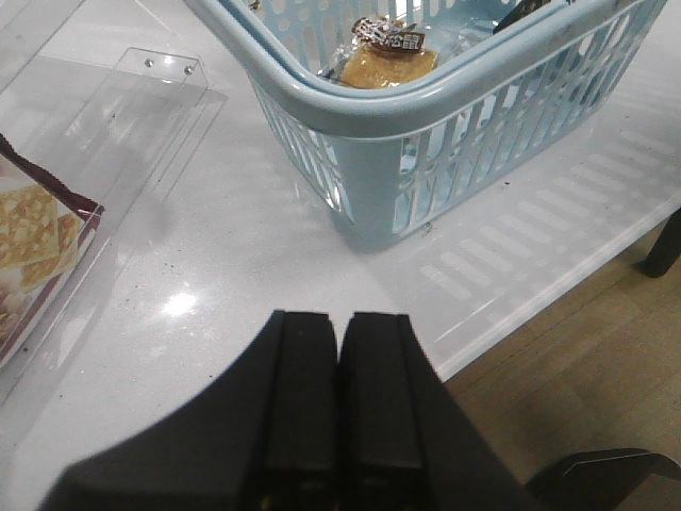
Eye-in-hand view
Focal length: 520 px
Input: Is the surface at (467, 71) less than 30 cm out from the lens?
A: No
B: Yes
Output: B
Input: Is the surface at (42, 254) less than 80 cm out from the lens?
A: No
B: Yes
Output: B
Input: Is the surface at (562, 168) less than 22 cm out from the lens?
A: Yes
B: No
Output: B
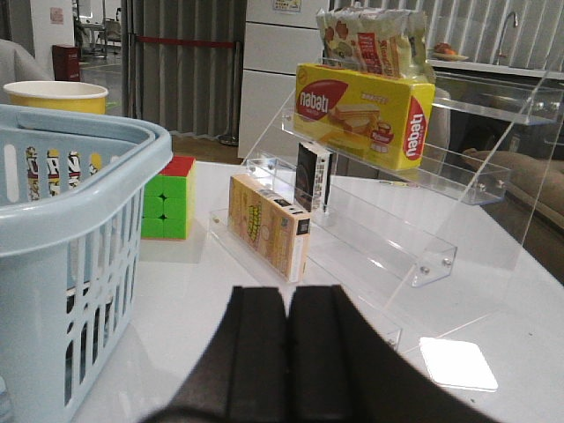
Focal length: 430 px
Input: Is the surface at (255, 329) less than 16 cm out from the lens?
A: Yes
B: No
Output: A
Input: Is the surface at (500, 116) less than 80 cm out from the lens?
A: No
B: Yes
Output: B
Input: Is the surface at (431, 335) less than 100 cm out from the lens?
A: No
B: Yes
Output: B
